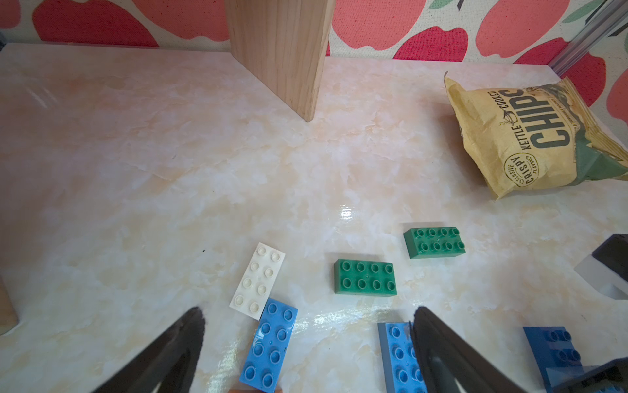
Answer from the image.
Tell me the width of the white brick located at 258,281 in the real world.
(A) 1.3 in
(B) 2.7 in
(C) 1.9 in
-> A
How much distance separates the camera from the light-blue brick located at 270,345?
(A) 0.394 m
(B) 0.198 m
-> B
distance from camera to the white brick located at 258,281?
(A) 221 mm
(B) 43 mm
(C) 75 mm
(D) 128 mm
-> A
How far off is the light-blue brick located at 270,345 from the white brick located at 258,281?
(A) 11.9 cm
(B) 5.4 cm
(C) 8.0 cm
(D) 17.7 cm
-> B
